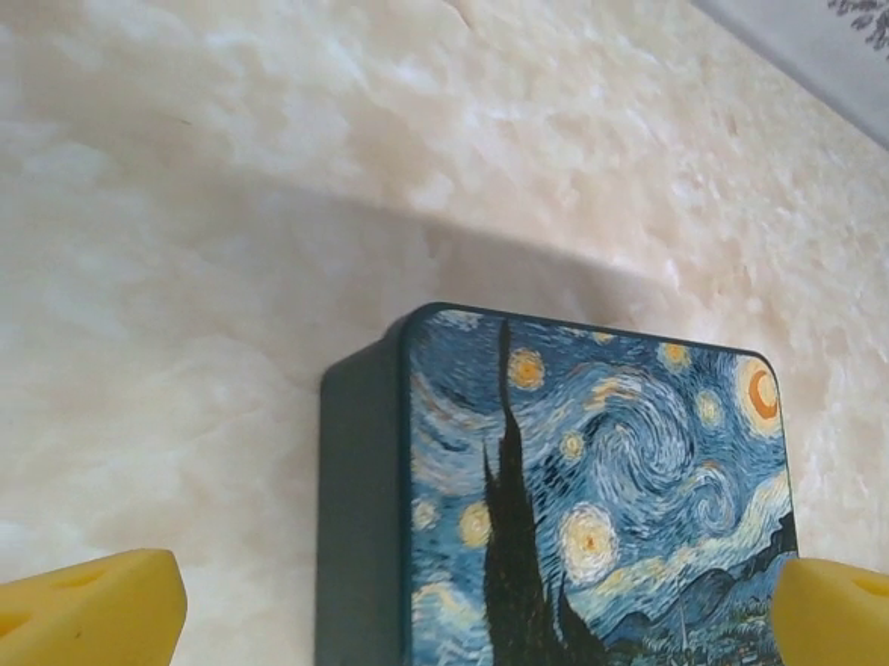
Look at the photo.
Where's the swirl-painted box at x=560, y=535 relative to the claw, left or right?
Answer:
right
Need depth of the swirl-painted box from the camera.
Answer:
7 inches
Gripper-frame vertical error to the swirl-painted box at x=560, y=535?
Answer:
down by 2 inches
